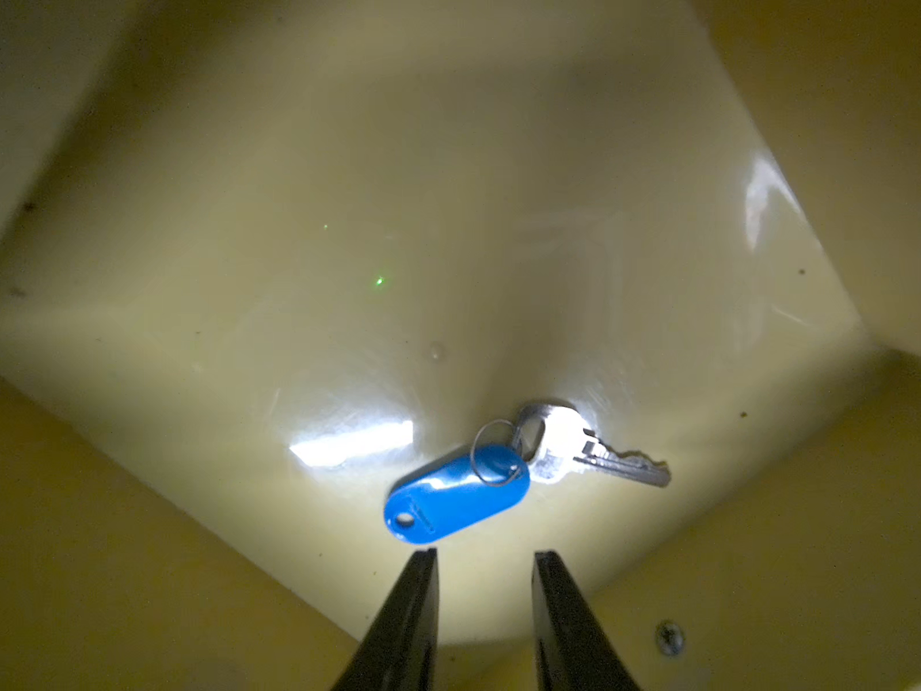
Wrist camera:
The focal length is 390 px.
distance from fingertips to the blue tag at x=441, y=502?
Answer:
3.0 cm
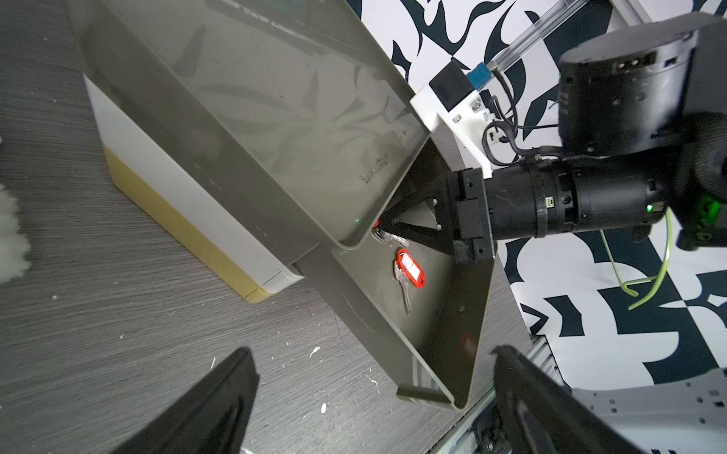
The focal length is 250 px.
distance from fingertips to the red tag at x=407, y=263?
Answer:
17.8 cm
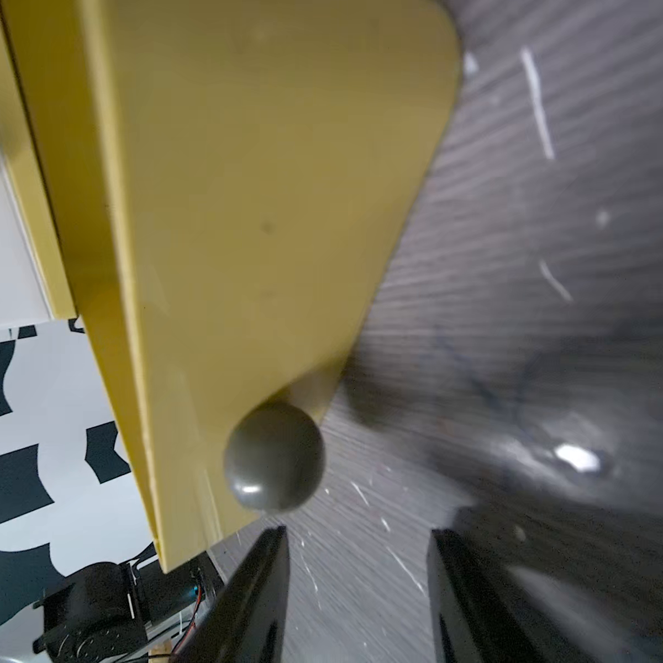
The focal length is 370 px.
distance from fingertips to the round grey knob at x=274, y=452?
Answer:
3.3 cm
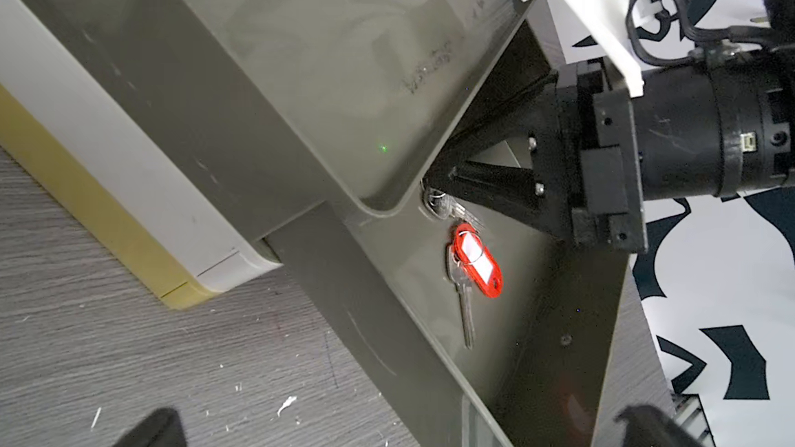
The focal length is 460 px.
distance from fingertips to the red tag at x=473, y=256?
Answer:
17.3 cm
